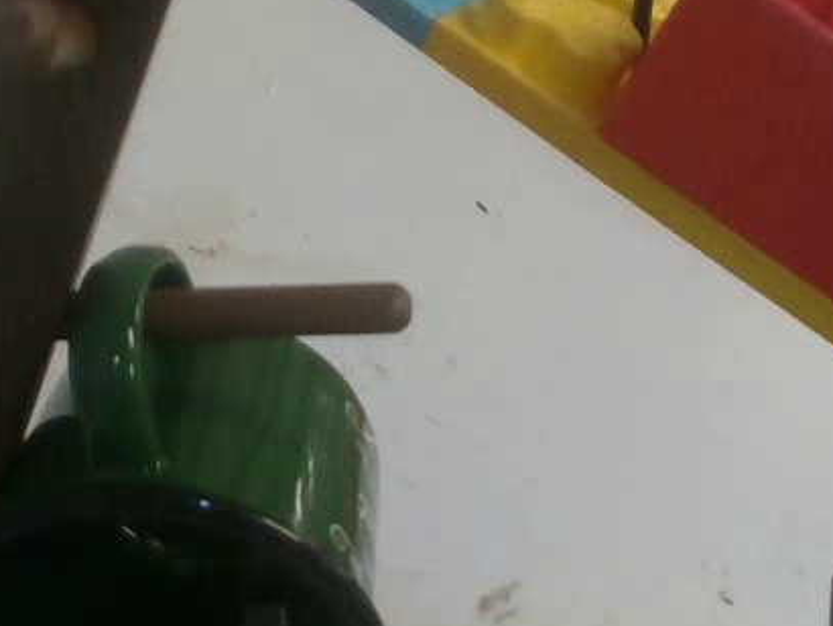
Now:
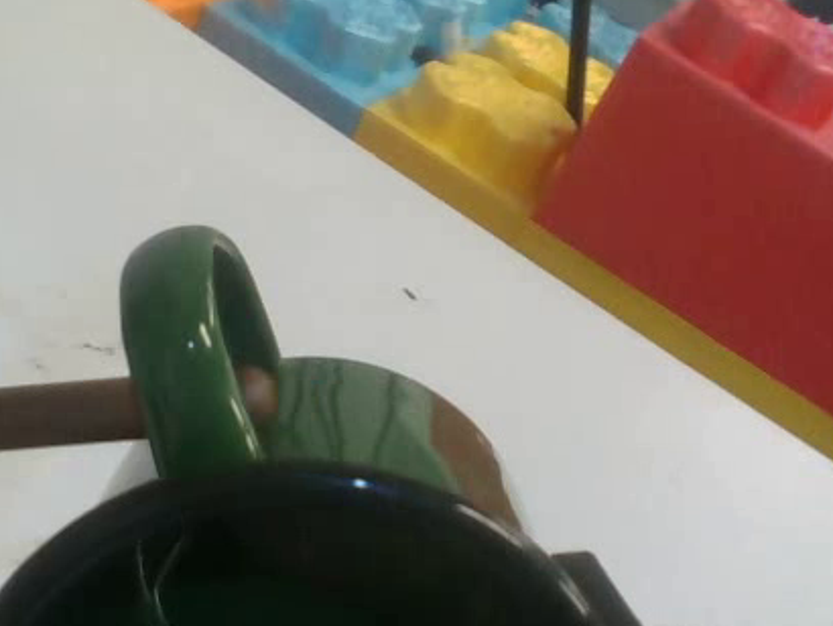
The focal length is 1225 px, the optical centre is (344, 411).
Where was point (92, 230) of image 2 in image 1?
[192, 142]
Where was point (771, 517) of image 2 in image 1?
[813, 425]
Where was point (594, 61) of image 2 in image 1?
out of view
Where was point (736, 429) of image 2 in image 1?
[785, 343]
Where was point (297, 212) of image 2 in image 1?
[377, 127]
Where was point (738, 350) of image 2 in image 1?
[791, 268]
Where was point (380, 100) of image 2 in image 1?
[451, 12]
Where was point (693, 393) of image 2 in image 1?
[746, 307]
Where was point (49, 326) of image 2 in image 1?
[158, 230]
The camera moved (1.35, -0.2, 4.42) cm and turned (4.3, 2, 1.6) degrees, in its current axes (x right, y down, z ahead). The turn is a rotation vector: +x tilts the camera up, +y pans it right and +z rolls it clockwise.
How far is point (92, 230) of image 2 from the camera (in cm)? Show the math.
In image 1: (192, 142)
Lens distortion: small
Without the rotation = (192, 142) rotated by (-4.3, -2, -1.6) degrees = (145, 241)
Shift in x = 145 - 92 = 53 px
Pixels from centre = 145 - 344 = -199 px
Depth = (focal length * move right - pixels from centre * move ahead) / shift = (1225 * 1.35 - (-199) * 4.42) / 53 = (1653.75 - (-879.58)) / 53 = 2533.33 / 53 = 47.8 cm
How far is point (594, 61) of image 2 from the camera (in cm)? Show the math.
In image 1: out of view, so can't triangulate
Depth ≈ 105.6 cm
